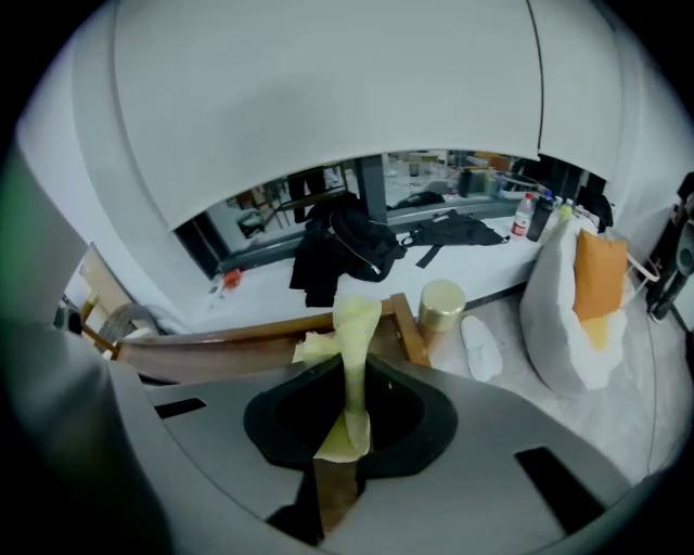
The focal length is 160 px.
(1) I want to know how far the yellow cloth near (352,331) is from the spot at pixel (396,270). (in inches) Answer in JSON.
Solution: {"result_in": 19.4}
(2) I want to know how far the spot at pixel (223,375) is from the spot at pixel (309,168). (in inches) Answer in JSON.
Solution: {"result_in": 21.4}
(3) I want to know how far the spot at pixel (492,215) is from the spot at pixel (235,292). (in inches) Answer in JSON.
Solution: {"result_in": 54.5}
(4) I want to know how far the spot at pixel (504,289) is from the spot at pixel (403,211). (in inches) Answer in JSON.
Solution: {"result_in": 22.3}
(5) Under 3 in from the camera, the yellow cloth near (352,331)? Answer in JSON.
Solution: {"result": false}
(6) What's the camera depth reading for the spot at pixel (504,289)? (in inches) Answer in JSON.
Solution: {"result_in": 17.7}
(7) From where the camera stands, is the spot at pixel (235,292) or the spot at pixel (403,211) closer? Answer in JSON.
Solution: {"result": "spot at pixel (235,292)"}
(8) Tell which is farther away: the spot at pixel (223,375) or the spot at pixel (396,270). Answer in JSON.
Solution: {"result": "spot at pixel (396,270)"}
